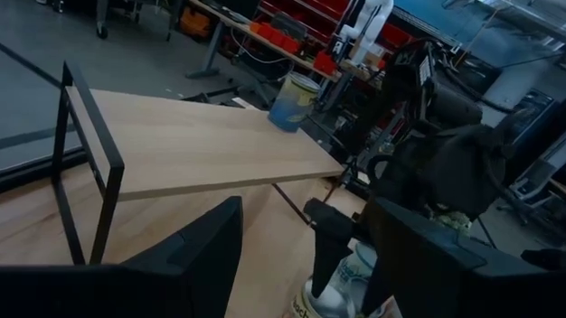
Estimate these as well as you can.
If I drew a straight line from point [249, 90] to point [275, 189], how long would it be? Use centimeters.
About 319.6 cm.
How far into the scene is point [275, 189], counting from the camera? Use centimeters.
66.1 cm or so.
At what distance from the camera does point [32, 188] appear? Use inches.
15.4 in or so.
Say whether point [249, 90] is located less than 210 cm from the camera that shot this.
no
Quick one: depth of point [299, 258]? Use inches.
Close to 20.3 in.
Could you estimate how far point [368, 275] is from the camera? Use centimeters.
45.6 cm, roughly.
